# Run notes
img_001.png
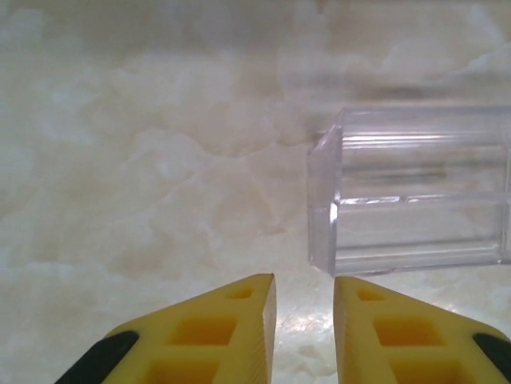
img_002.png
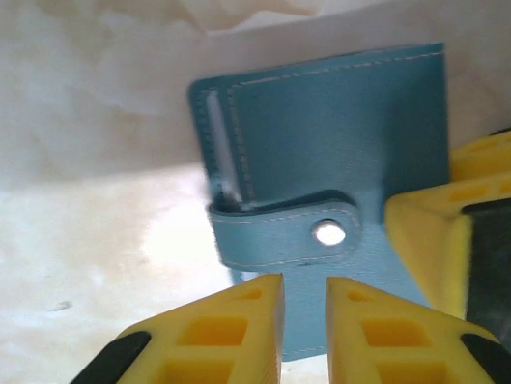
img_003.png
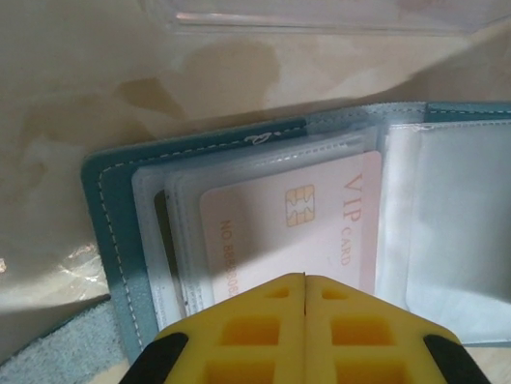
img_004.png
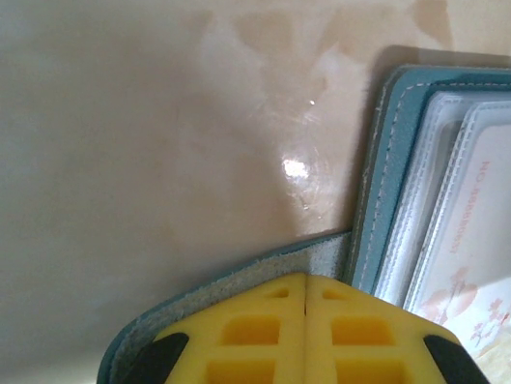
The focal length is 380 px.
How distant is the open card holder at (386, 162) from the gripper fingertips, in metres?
0.039
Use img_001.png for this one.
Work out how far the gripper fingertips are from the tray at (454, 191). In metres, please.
0.129
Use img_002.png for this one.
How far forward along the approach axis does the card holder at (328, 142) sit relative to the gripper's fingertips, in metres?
0.035
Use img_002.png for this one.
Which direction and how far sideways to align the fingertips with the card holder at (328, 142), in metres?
right by 0.007
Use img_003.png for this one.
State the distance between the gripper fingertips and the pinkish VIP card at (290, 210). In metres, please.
0.022
